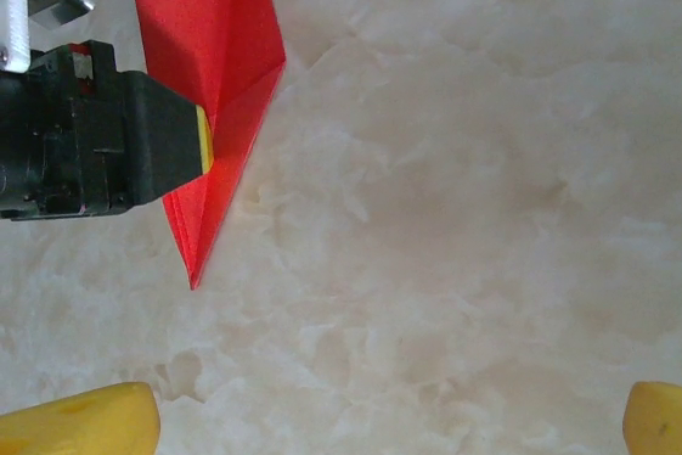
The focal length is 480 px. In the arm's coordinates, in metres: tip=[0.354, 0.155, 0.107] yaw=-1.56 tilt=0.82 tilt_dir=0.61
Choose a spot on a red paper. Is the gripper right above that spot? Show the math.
Red paper: pixel (209, 23)
Going straight down, the gripper lands at: (526, 366)
Error right in the picture ≈ -0.161 m
Error up in the picture ≈ 0.181 m
Picture right, in the arm's axes = (cos(yaw), sin(yaw)) = (cos(-1.56), sin(-1.56)) = (0.011, -1.000)
Picture up, in the arm's axes = (-sin(yaw), cos(yaw)) = (1.000, 0.011)
Move = error right * picture right + error up * picture up = -0.161 * (0.011, -1.000) + 0.181 * (1.000, 0.011) = (0.179, 0.163) m
Target = tip + move = (0.354, 0.155) + (0.179, 0.163) = (0.533, 0.318) m
Distance to move = sqrt(0.179^2 + 0.163^2) = 0.242 m
Lined up (within 0.02 m)? 0.242 >= 0.02, so no
